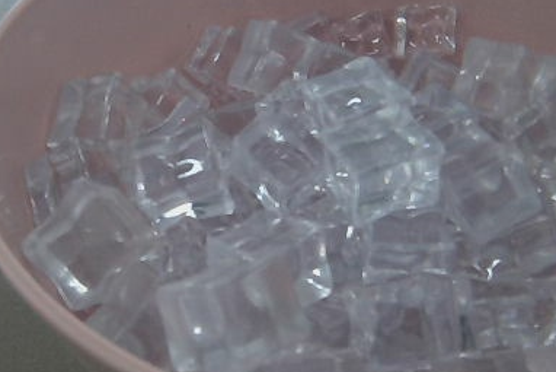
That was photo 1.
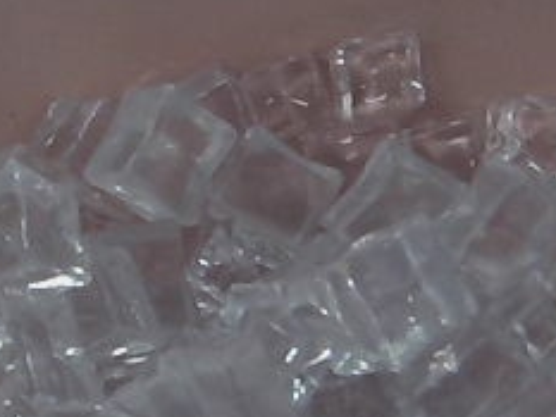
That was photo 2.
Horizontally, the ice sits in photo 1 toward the left.
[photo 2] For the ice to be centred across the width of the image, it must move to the right.
